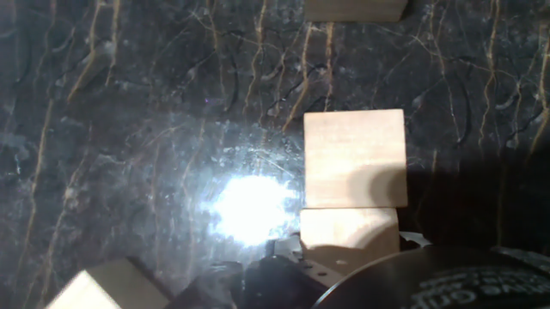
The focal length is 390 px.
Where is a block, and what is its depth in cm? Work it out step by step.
Pixel: (356, 155)
Edges: (305, 160), (406, 158)
Size in pixels = √((406 - 305)² + (160 - 158)²) = 101 px
Physical size ≈ 5.0 cm
Depth = focal length · physical size / size in pixels = 390 · 5.0 / 101 = 19.3 cm
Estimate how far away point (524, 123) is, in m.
0.24
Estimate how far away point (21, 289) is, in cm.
25.0
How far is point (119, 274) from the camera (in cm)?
22.4
